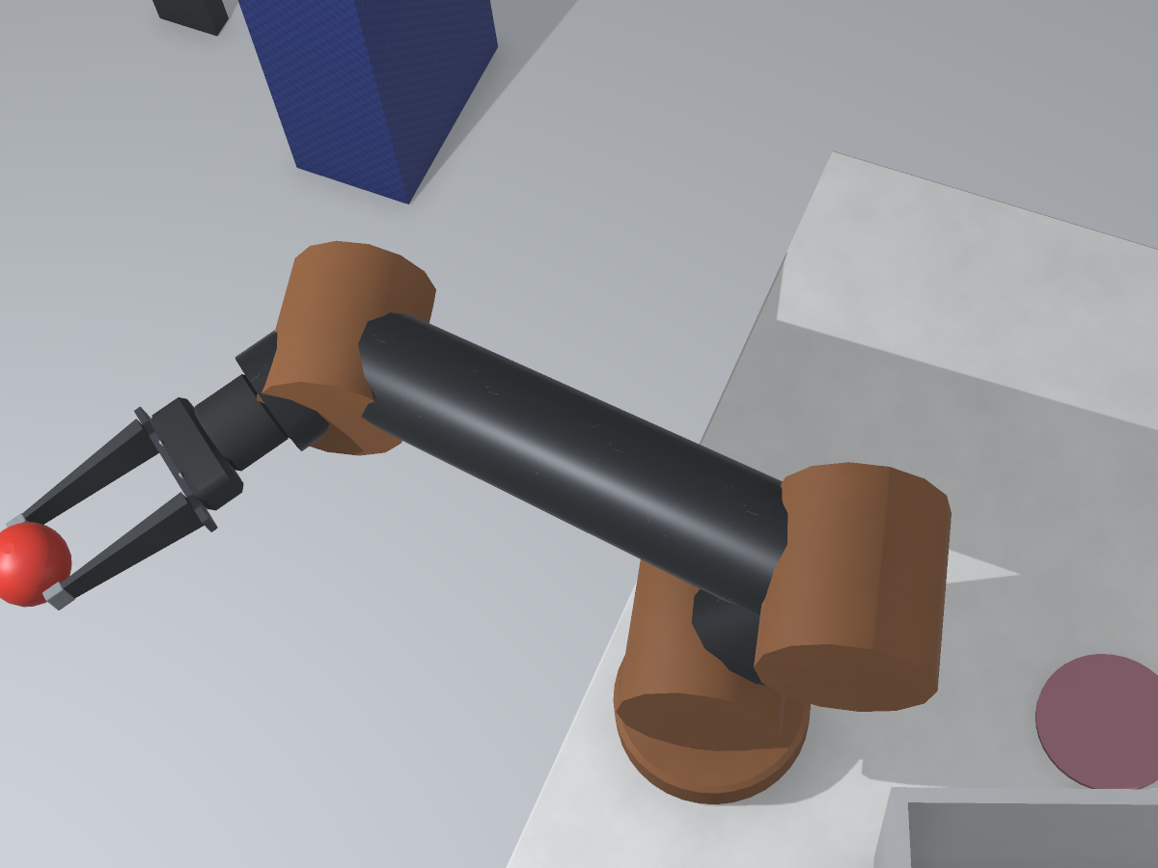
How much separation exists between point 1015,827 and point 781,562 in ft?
0.834

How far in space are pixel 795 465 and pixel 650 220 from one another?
1.006 metres

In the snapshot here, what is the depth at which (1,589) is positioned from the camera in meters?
1.309

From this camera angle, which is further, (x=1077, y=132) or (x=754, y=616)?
(x=1077, y=132)

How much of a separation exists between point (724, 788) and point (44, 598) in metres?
0.499

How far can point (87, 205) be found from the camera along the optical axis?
249.9 centimetres

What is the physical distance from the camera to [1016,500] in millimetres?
1436

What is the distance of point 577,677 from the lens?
213.3cm

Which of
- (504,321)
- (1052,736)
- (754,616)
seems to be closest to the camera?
(754,616)

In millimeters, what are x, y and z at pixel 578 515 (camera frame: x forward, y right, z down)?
(1209, 0, 53)

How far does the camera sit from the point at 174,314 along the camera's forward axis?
2407 millimetres

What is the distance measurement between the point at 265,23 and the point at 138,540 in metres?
1.072

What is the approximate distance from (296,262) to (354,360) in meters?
0.111

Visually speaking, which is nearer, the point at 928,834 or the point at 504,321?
the point at 928,834

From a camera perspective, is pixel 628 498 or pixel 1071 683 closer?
pixel 628 498

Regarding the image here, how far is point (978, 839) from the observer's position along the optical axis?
122.7 cm

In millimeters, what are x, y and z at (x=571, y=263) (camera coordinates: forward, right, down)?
(2398, -9, -219)

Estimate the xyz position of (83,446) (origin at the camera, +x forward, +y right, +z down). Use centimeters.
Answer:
(232.5, -61.9, 1.5)

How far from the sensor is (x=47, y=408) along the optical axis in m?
2.355

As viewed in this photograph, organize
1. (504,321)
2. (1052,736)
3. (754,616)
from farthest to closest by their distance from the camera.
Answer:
(504,321) > (1052,736) > (754,616)

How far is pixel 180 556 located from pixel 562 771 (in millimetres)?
1002

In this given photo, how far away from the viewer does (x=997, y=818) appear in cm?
118.3

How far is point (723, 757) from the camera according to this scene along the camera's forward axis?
132.1 cm
